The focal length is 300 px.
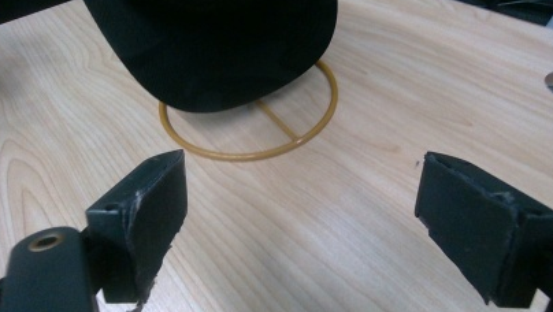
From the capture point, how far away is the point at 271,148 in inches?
9.03

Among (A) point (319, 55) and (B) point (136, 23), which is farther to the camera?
(A) point (319, 55)

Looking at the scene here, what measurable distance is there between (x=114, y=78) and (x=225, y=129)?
14.7cm

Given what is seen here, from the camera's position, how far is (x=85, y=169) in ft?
0.74

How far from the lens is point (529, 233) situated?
6.2cm

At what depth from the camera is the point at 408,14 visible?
1.151 ft

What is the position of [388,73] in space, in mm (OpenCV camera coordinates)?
(106, -79, 283)

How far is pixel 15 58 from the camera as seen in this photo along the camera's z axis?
0.34 meters

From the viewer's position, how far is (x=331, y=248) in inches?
7.05

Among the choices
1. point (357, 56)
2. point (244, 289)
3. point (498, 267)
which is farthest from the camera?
point (357, 56)

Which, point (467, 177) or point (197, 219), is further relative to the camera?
point (197, 219)

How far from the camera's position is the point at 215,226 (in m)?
0.19

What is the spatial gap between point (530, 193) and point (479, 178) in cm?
16.7

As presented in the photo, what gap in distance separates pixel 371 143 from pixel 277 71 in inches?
3.58

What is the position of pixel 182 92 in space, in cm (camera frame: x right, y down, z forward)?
(-6.4, -4.3, 20.0)

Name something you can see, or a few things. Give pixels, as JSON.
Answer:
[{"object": "ring", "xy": [256, 151]}]

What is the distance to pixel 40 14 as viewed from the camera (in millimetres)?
404

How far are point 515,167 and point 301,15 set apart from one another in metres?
0.19
